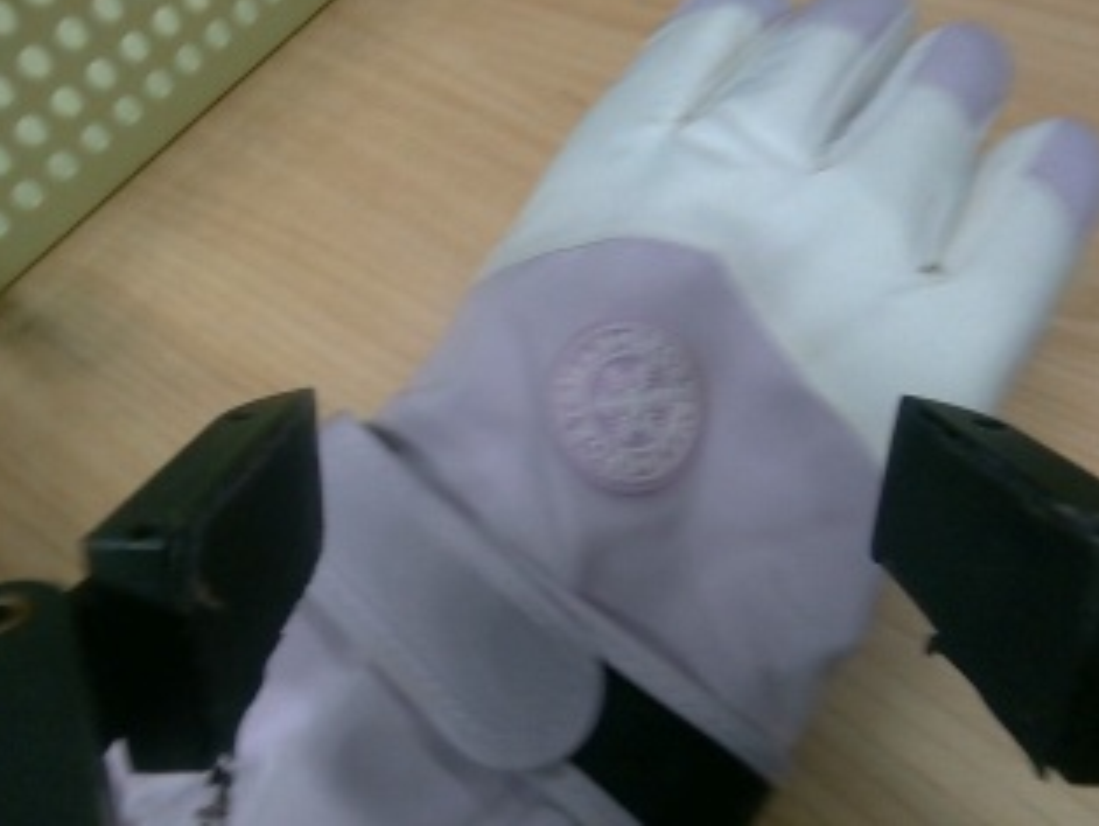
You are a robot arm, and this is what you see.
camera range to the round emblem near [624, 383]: 13.0 centimeters.
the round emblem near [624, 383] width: 2.6 centimeters.
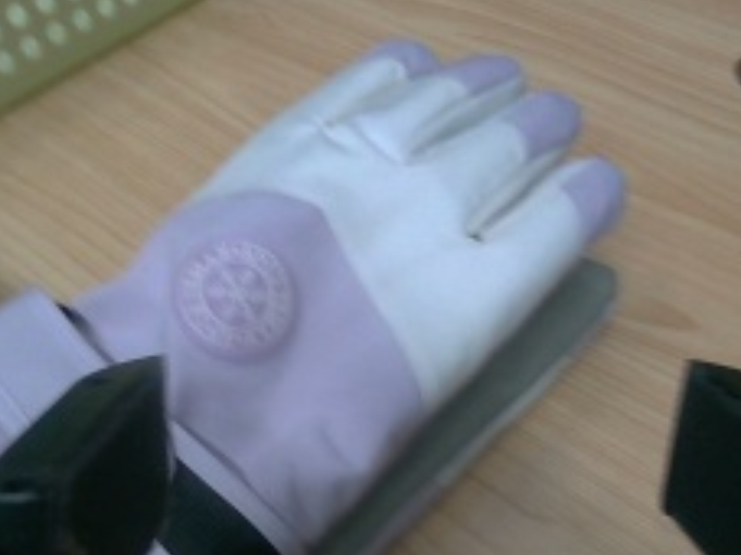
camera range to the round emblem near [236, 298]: 16.7 centimeters.
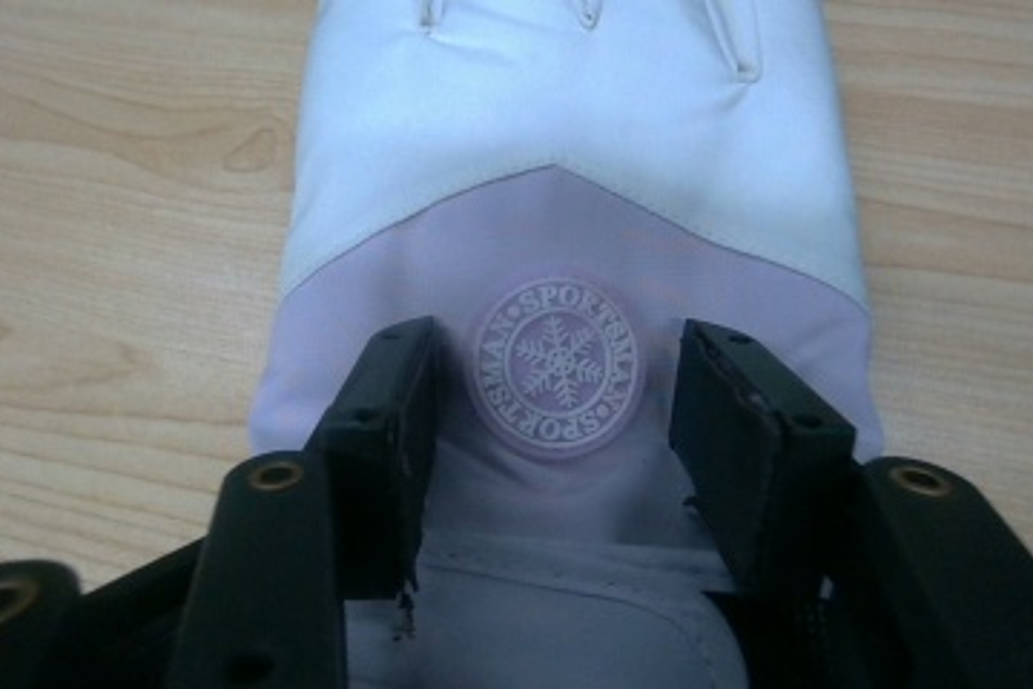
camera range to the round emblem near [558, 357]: 9.1 centimeters.
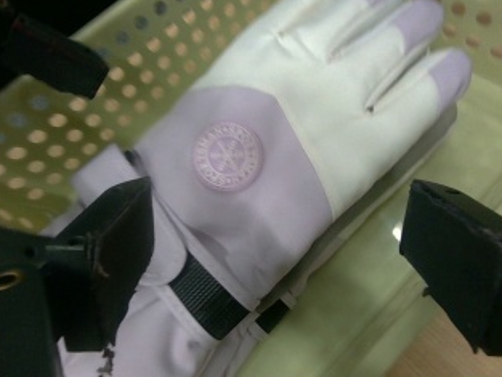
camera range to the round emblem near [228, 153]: 14.2 centimeters.
